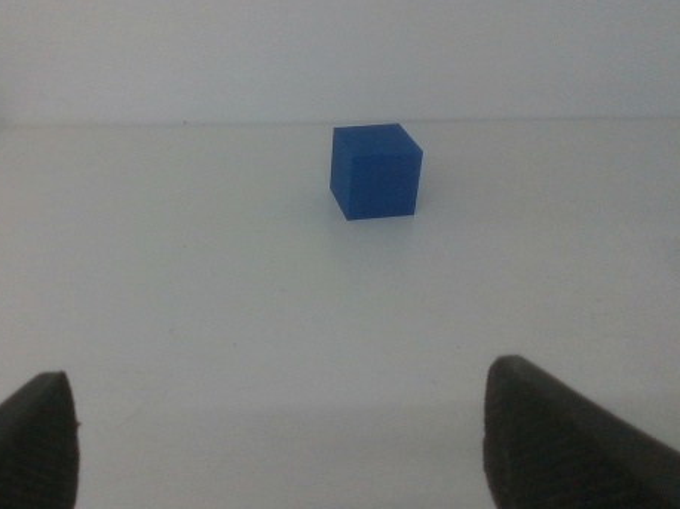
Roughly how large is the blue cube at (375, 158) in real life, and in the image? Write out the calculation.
True size ≈ 6.8 cm
Edge pixels: (373, 124), (379, 216)
Size in pixels = √((379 − 373)² + (216 − 124)²) = 92 px
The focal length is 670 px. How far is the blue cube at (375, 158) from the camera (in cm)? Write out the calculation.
Distance from the camera = focal length × true size ÷ size in pixels = 670 × 6.8 ÷ 92 = 49.5 cm
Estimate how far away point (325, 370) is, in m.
0.351
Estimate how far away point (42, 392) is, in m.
0.107
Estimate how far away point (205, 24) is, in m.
0.581
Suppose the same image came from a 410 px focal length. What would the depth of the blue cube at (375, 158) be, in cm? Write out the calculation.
Distance from the camera = focal length × true size ÷ size in pixels = 410 × 6.8 ÷ 92 = 30.3 cm
